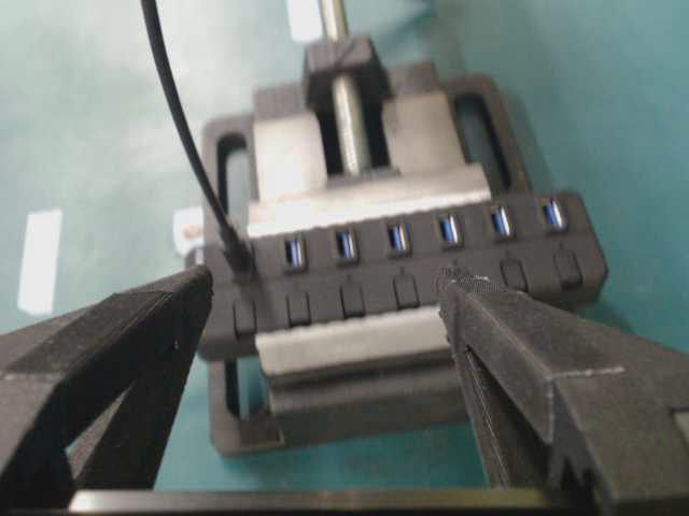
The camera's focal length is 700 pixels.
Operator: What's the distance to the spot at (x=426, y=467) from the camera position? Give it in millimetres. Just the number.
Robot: 286
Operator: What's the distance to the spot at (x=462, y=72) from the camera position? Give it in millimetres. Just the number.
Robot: 395
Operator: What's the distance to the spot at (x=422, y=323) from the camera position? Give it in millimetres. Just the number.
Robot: 257
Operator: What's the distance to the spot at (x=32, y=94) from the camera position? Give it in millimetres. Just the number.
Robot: 421
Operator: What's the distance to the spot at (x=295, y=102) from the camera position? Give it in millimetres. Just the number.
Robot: 360
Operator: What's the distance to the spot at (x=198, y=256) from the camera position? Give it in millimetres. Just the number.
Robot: 282
